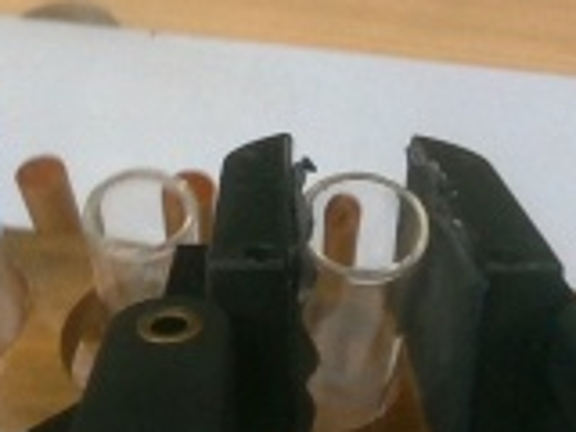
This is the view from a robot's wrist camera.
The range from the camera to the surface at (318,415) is 0.093 m.
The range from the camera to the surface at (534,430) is 0.080 m.
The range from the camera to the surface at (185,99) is 0.276 m.
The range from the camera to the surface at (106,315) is 0.124 m.
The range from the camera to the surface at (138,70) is 0.285 m.
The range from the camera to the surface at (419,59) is 0.315 m.
